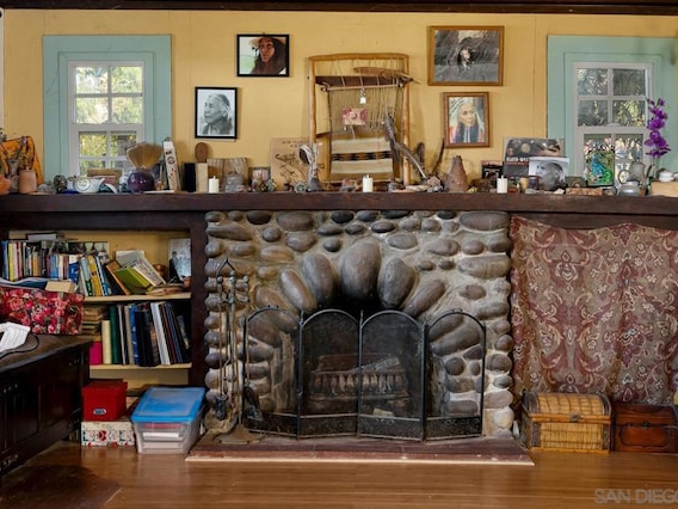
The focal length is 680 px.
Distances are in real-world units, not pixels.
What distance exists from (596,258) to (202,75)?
8.08 ft

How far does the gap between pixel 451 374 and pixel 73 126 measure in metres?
2.60

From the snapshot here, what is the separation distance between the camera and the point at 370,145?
12.9 feet

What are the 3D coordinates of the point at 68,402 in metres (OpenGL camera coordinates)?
(-1.37, -0.74, -3.46)

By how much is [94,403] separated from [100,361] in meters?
0.33

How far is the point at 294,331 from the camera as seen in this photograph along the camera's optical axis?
3.72 meters

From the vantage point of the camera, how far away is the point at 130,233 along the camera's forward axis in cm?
406

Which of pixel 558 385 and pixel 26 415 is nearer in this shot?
pixel 26 415

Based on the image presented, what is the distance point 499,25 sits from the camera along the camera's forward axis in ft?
12.9

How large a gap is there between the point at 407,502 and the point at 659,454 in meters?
1.51

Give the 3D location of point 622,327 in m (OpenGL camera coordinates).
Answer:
(1.54, -0.40, -3.63)

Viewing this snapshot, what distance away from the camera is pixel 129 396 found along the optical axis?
3.90 metres

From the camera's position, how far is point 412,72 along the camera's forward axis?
396 cm

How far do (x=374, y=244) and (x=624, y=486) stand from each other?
1.69 m

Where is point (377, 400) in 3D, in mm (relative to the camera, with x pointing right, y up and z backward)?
(208, -782, -3619)

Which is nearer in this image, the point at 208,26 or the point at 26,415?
the point at 26,415

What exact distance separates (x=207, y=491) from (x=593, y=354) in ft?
6.96

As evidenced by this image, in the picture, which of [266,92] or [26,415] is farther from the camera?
[266,92]

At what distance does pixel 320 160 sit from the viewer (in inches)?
157

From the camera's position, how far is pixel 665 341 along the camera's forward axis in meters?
3.62

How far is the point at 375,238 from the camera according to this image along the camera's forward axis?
3690 mm
